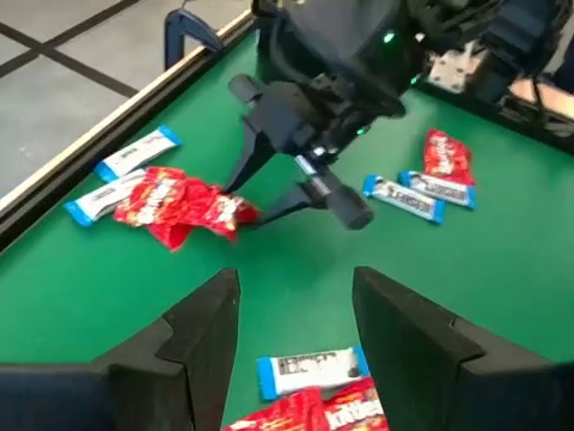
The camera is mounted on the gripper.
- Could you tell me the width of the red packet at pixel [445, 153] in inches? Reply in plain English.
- Something like 2.5 inches.
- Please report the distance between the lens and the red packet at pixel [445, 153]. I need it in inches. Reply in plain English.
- Somewhere near 19.4 inches.
